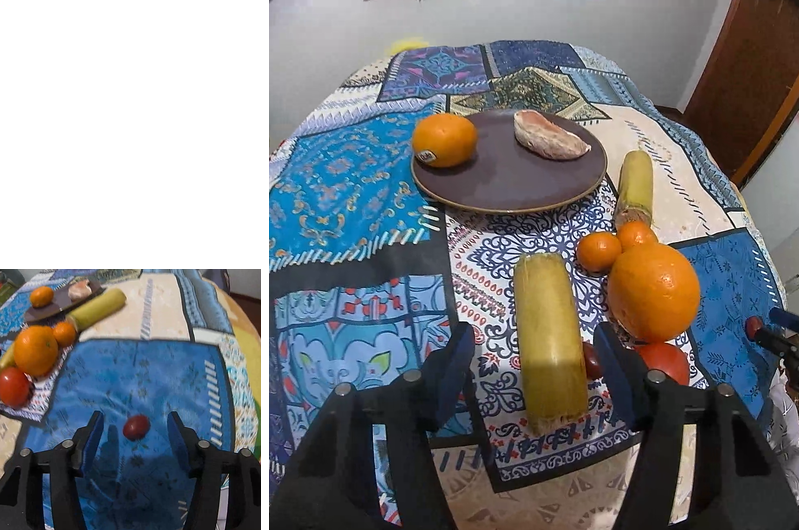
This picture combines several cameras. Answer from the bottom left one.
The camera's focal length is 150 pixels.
Judging by the image, how wide do you think the small dark red fruit at (136, 426) is? No need to be exact. -> Probably around 2 cm.
I need to know which is nearer the camera, the table at (250, 354) or the small dark red fruit at (136, 426). -> That's the small dark red fruit.
Let me check the distance from the small dark red fruit at (136, 426) to the table at (250, 354). No need to be exact. -> ~21 cm
